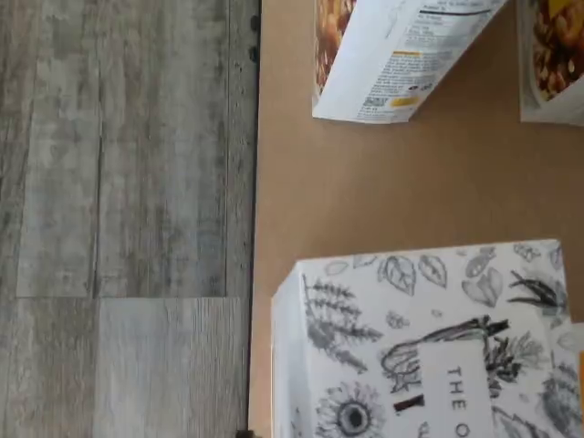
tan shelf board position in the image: x=365, y=200
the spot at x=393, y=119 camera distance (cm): 32.2
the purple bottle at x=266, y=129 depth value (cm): Purple bottle not found.
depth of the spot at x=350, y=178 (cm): 32.1
